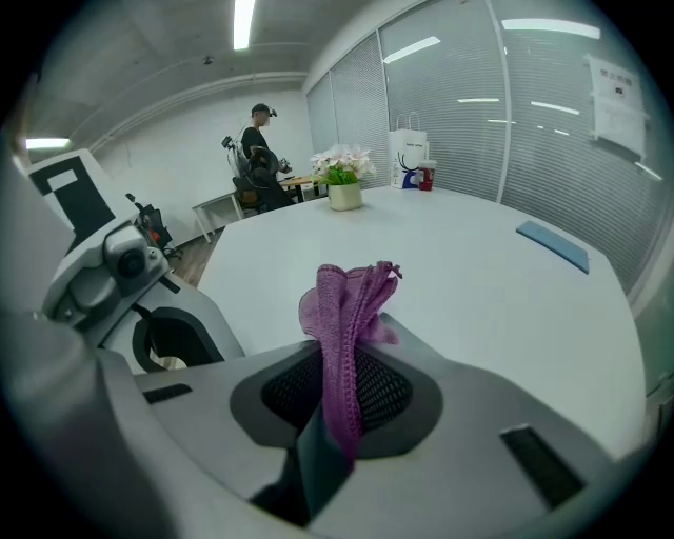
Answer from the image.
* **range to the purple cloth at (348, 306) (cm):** 10.4
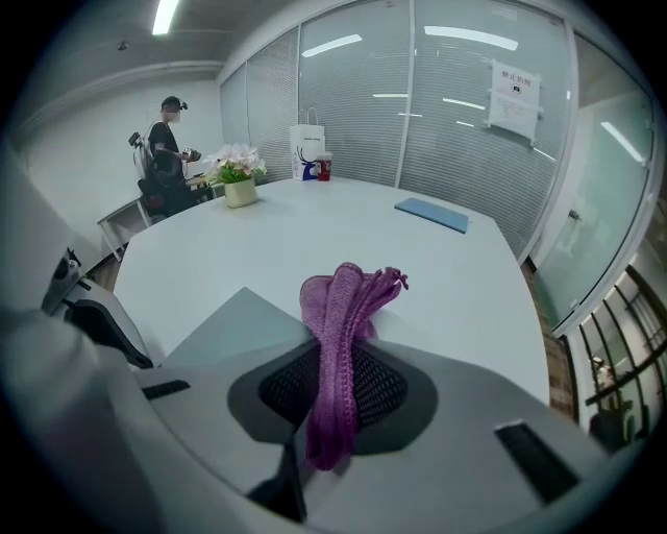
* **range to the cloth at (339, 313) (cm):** 9.6
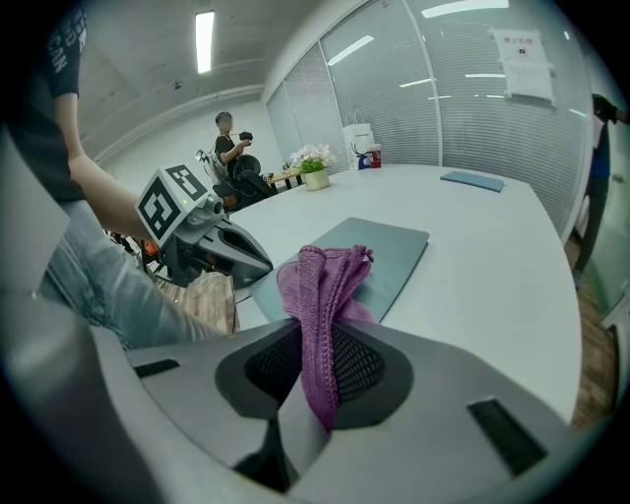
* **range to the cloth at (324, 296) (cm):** 10.1
